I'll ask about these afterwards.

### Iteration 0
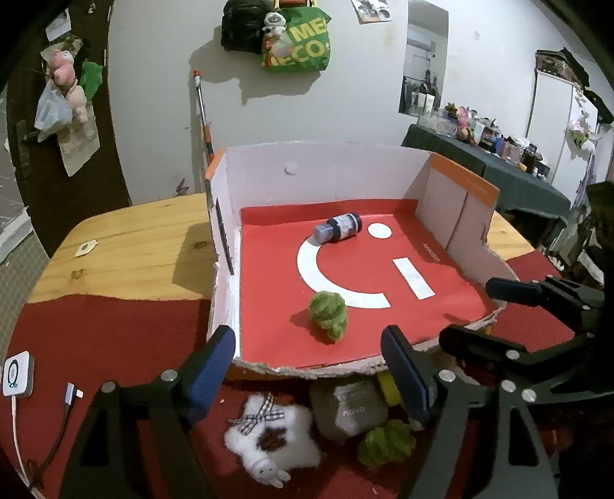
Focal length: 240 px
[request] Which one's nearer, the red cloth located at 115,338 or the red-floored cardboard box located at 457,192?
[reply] The red cloth

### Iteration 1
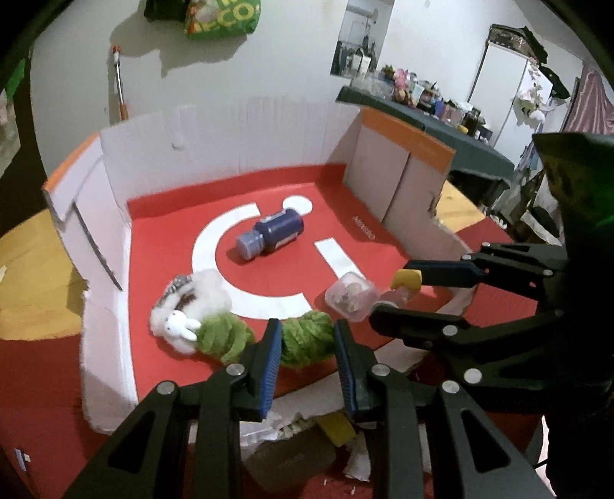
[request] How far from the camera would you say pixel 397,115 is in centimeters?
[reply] 73.7 centimeters
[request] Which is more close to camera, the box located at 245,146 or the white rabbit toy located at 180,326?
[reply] The white rabbit toy
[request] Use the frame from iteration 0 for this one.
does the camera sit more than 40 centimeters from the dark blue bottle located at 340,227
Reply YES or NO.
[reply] NO
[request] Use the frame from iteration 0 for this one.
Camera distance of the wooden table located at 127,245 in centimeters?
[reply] 26.2 centimeters
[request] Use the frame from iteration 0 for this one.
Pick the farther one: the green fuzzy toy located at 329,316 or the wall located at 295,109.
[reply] The wall
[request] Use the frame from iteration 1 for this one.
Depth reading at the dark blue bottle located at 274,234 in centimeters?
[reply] 17.4 centimeters
